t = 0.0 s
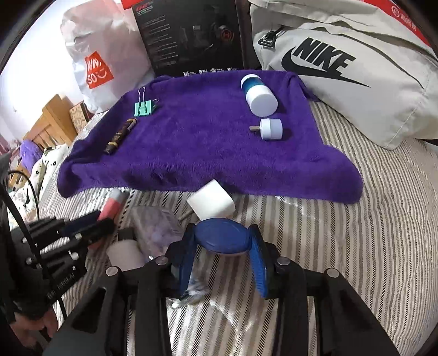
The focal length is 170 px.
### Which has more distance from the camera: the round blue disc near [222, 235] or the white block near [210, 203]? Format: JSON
{"result": "white block"}

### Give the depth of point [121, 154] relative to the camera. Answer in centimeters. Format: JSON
{"result_cm": 21.0}

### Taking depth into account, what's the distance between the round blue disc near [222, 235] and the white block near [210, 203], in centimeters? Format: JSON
{"result_cm": 3.0}

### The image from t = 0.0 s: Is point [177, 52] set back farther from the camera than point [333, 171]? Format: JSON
{"result": true}

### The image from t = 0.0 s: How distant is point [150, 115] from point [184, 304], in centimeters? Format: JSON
{"result_cm": 27.5}

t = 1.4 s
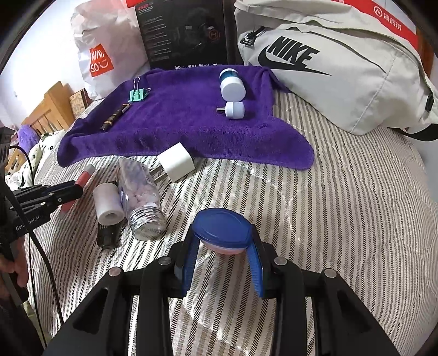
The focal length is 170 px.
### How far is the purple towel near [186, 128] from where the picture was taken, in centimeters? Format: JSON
{"result_cm": 15.8}

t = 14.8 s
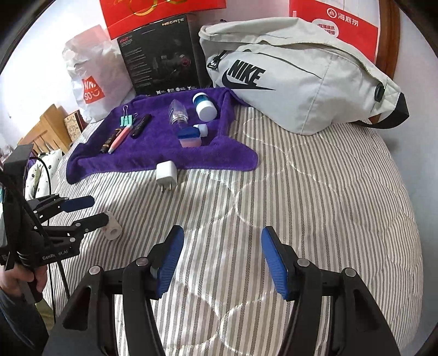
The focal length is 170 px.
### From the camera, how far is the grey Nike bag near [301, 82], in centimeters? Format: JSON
{"result_cm": 19.4}

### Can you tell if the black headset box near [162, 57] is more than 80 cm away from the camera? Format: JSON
{"result": false}

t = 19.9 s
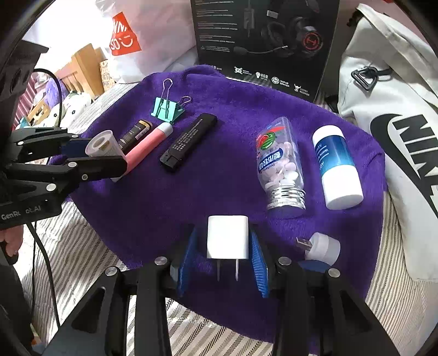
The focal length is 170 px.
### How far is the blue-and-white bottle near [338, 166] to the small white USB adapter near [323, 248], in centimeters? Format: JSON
{"result_cm": 6.4}

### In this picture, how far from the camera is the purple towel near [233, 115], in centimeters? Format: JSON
{"result_cm": 18.7}

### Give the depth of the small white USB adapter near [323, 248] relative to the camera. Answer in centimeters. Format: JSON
{"result_cm": 9.6}

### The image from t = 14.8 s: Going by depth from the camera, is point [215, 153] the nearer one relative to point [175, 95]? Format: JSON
{"result": true}

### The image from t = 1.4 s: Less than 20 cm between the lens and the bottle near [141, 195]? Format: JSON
{"result": true}

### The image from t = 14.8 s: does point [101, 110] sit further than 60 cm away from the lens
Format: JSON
{"result": false}

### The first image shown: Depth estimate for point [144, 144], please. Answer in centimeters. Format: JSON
{"result_cm": 21.0}

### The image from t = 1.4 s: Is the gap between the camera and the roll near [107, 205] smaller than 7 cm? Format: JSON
{"result": false}

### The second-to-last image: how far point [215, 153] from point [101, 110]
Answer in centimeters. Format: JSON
{"result_cm": 45.0}

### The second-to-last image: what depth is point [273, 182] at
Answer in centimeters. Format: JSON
{"result_cm": 22.3}

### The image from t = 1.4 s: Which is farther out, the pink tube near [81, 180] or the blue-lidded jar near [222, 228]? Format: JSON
{"result": "pink tube"}

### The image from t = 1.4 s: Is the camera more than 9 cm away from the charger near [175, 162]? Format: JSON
{"result": true}

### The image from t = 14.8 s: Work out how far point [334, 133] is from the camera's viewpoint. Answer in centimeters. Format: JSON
{"result_cm": 27.4}

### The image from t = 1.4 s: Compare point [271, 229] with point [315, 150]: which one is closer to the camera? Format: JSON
{"result": "point [271, 229]"}

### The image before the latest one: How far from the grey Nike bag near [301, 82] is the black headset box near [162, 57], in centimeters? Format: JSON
{"result_cm": 34.8}

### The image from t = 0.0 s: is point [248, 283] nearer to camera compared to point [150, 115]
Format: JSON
{"result": true}

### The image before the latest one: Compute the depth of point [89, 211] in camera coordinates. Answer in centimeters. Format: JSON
{"result_cm": 22.9}

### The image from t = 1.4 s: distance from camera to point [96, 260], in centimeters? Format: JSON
{"result_cm": 12.6}

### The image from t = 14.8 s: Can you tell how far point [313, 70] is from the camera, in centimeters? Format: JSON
{"result_cm": 17.1}

